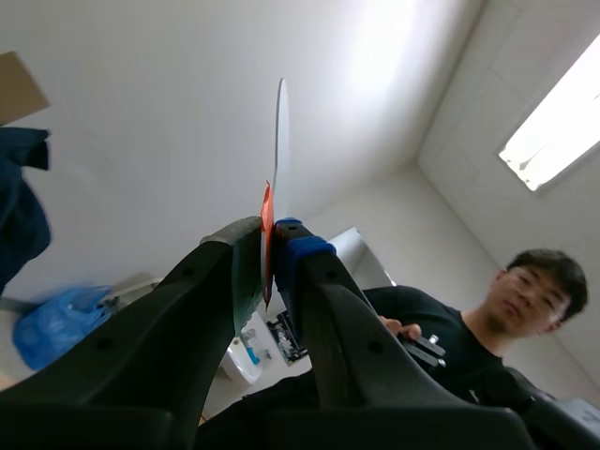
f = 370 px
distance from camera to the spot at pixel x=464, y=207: 2.44 m
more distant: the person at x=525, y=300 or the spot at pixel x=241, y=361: the spot at pixel x=241, y=361
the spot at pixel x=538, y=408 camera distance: 0.66 m
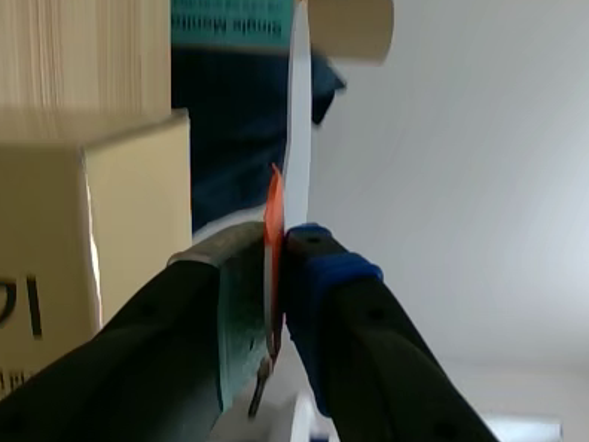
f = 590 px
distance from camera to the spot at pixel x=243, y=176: 0.67 m
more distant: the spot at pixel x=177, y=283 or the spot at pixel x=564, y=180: the spot at pixel x=564, y=180
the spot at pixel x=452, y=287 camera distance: 1.98 m
